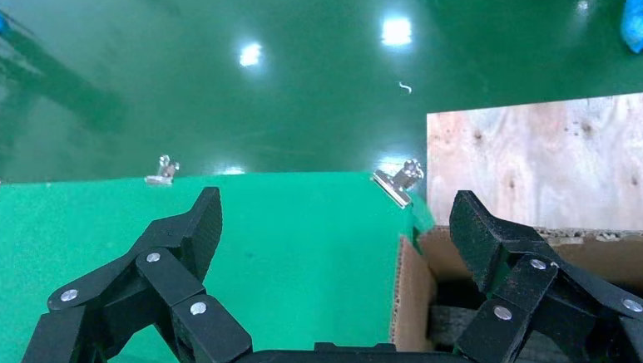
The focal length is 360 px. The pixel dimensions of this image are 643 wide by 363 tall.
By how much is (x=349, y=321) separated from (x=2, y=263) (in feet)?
2.97

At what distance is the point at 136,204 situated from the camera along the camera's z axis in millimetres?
765

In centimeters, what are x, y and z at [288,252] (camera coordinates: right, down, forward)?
(-5.2, 11.1, 56.9)

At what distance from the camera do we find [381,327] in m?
0.49

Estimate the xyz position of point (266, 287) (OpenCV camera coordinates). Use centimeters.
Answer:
(-8.5, 16.5, 56.3)

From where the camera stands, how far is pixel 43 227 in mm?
866

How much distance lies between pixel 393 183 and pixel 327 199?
0.11 metres

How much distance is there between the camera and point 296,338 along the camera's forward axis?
20.52 inches

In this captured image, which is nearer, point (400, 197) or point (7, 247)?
point (400, 197)

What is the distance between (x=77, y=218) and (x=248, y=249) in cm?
50.5

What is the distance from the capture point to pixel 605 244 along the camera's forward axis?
23.9 cm

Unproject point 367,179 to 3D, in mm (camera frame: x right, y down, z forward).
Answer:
(71, -3, 564)

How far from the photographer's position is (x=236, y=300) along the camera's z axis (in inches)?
22.63

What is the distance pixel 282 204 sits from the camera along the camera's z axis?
1.972 ft

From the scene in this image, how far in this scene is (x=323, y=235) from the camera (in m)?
0.56

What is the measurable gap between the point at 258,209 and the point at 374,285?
232mm

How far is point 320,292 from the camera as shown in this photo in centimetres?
53.1

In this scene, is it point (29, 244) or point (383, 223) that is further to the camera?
point (29, 244)

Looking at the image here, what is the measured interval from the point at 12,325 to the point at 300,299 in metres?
0.71

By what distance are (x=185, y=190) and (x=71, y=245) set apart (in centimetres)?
33.5

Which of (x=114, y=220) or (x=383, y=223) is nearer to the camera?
(x=383, y=223)
